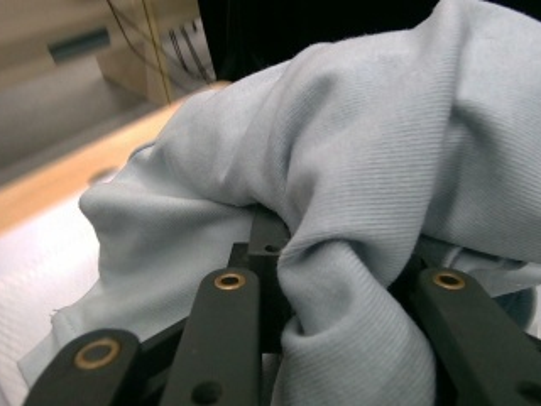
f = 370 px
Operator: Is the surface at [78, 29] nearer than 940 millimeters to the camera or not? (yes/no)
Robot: No.
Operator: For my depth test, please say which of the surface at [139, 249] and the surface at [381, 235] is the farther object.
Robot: surface at [139, 249]
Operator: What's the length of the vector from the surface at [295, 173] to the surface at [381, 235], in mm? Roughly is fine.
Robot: 25
